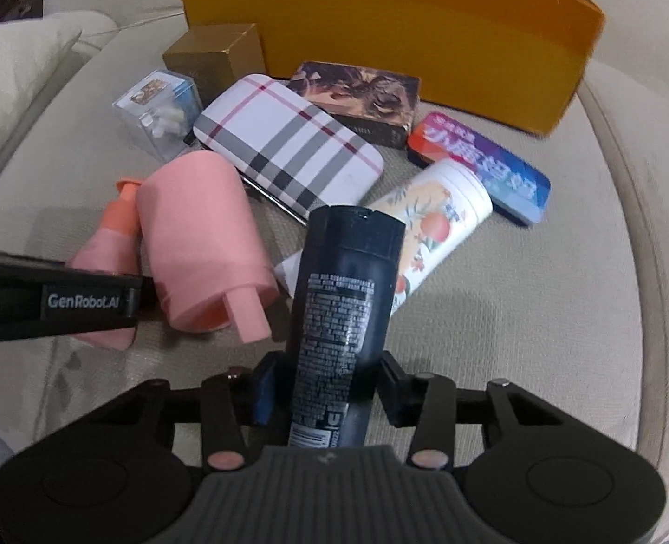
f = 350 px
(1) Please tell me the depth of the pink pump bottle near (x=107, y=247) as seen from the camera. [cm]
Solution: 13.7 centimetres.
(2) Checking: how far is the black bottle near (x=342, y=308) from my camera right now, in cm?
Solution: 10.2 centimetres.
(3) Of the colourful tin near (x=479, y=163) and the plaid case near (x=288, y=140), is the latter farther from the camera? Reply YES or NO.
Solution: NO.
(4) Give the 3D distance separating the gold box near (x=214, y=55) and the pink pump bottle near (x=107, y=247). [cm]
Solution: 12.9 centimetres.
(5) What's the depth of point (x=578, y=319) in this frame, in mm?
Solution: 152 millimetres.
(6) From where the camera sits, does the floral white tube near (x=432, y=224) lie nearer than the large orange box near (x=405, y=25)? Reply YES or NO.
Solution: YES.
